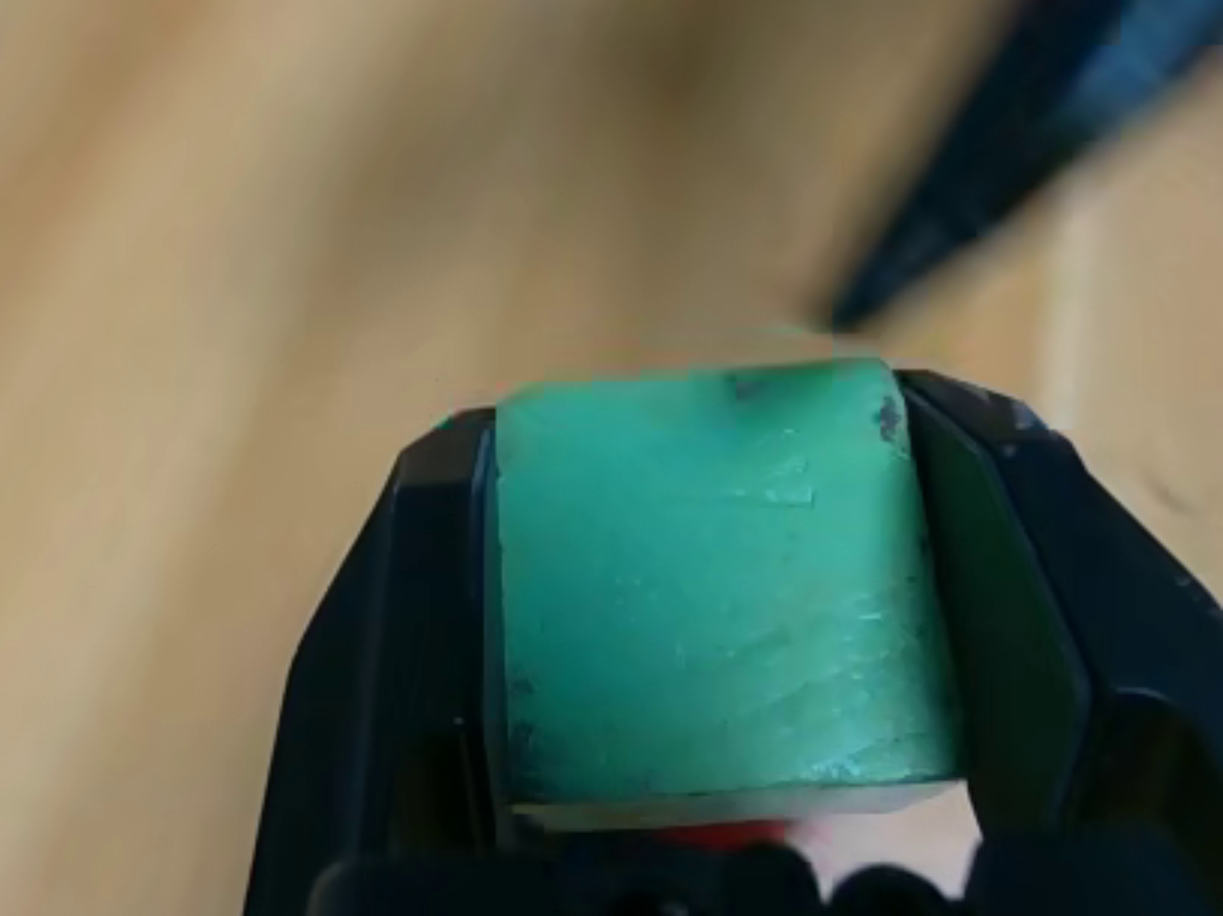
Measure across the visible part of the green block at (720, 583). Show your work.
Physical size ≈ 4.6 cm
Edge pixels: (705, 374), (737, 817)
Size in the image = √((737 − 705)² + (817 − 374)²) = 444 px
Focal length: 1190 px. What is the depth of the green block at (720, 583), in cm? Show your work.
Distance = focal length × physical size / size in the image = 1190 × 4.6 / 444 = 12.3 cm
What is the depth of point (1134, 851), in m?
0.061
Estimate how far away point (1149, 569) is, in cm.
9.4
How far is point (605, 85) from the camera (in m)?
0.275
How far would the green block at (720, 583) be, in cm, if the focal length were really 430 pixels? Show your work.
Distance = focal length × physical size / size in the image = 430 × 4.6 / 444 = 4.5 cm
